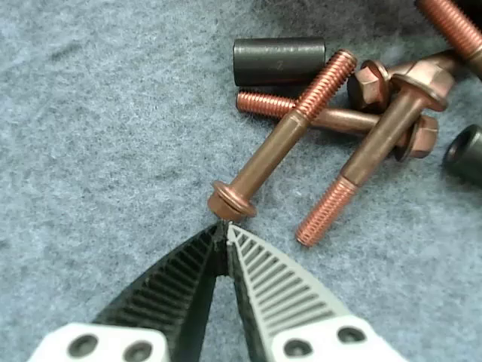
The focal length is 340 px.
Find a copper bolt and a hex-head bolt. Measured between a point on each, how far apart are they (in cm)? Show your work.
Copper bolt: at (228, 201), depth ≈ 12.4 cm
Hex-head bolt: at (425, 86), depth ≈ 11.0 cm
Difference in the image plane ≈ 7.4 cm
Depth difference = 12.4 − 11.0 = 1.4 cm
Straight-line distance = √(difference in the image plane² + depth difference²) = √(7.4² + 1.4²) = 7.5 cm
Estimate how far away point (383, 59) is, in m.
0.138
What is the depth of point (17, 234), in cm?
14.6
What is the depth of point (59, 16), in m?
0.154
